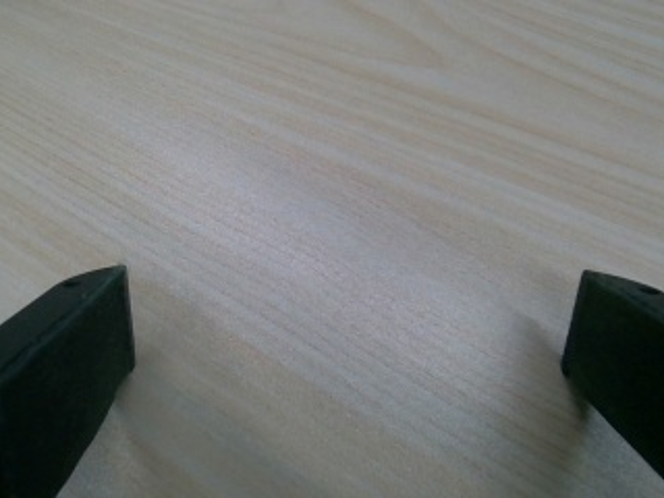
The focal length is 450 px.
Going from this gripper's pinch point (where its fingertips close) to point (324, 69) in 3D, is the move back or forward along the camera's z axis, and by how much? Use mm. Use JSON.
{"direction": "forward", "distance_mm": 26}

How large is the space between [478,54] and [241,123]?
0.08 metres

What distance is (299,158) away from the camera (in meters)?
0.12

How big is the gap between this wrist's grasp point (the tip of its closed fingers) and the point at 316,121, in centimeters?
4.7

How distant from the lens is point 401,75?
0.457 feet

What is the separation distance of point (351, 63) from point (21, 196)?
10.2 cm

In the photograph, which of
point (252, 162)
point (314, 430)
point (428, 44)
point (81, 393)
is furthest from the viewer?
point (428, 44)

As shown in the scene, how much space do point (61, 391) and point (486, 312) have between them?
88 mm

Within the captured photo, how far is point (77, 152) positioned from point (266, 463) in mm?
96

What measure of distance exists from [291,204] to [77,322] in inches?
2.57

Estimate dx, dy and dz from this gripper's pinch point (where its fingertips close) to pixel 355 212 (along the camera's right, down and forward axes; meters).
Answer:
(0.005, -0.016, 0.005)

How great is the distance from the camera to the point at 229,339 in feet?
0.33

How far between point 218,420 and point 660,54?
0.17m

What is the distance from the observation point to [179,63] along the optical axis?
0.452 ft

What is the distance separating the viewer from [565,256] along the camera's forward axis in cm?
11.5

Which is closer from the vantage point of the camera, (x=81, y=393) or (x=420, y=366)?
(x=81, y=393)

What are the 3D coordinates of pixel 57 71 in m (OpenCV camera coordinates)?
(-0.086, -0.055, 0.134)

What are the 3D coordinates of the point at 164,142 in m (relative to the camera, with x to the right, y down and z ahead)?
(-0.047, -0.030, 0.124)

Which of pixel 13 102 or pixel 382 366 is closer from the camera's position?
pixel 382 366

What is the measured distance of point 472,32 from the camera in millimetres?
149

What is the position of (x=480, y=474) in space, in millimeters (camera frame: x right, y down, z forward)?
(30, 46, 93)

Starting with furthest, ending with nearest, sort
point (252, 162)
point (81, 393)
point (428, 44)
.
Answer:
1. point (428, 44)
2. point (252, 162)
3. point (81, 393)

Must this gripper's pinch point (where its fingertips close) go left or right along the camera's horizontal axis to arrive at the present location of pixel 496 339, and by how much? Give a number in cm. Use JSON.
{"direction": "right", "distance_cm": 3.6}

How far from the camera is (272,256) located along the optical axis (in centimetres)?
11.1

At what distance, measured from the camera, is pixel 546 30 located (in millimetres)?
151

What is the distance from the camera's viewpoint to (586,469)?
9.5 cm

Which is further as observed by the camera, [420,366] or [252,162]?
[252,162]
